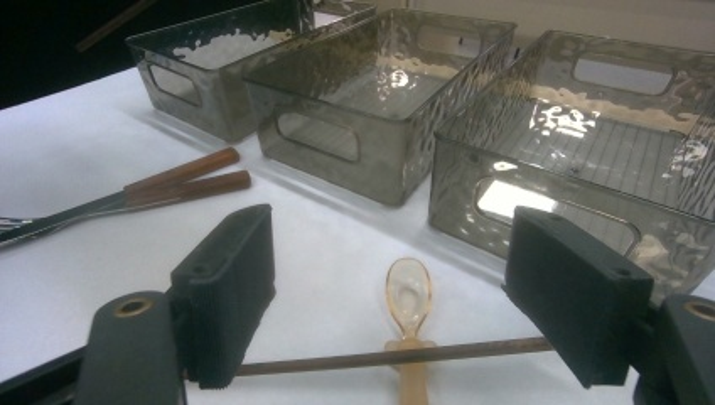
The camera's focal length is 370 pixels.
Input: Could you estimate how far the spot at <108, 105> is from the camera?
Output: 442 mm.
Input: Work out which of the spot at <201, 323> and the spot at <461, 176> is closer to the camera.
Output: The spot at <201, 323>.
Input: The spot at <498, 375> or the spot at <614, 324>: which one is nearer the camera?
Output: The spot at <614, 324>.
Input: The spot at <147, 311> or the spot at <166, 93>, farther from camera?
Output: The spot at <166, 93>.
